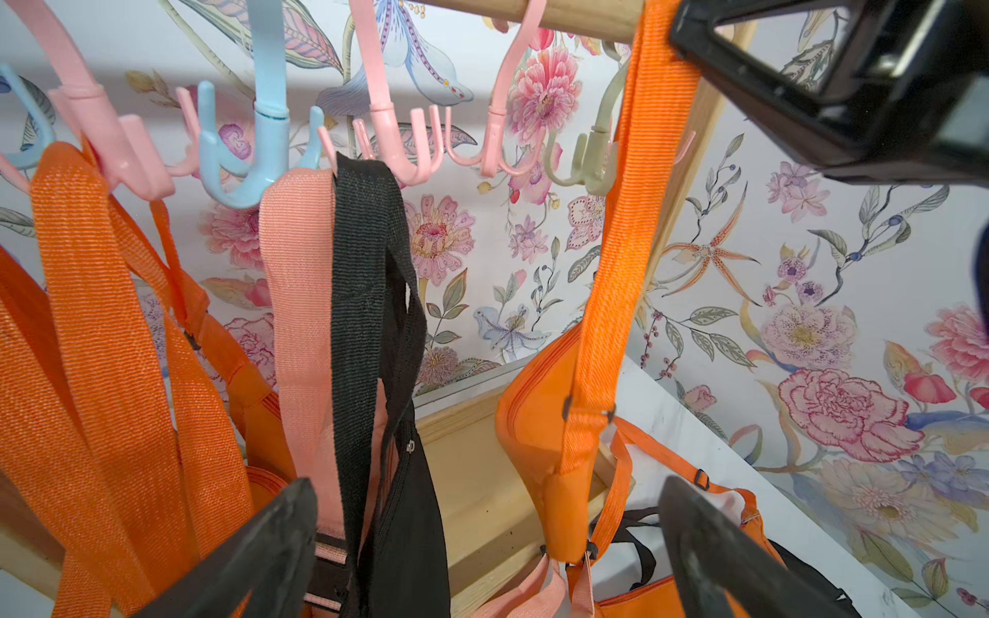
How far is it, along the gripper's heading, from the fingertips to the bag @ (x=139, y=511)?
Still 39 mm.
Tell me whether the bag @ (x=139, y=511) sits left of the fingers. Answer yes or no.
yes
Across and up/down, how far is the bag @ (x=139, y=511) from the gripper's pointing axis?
You'd move 160 mm to the left and 64 mm down.
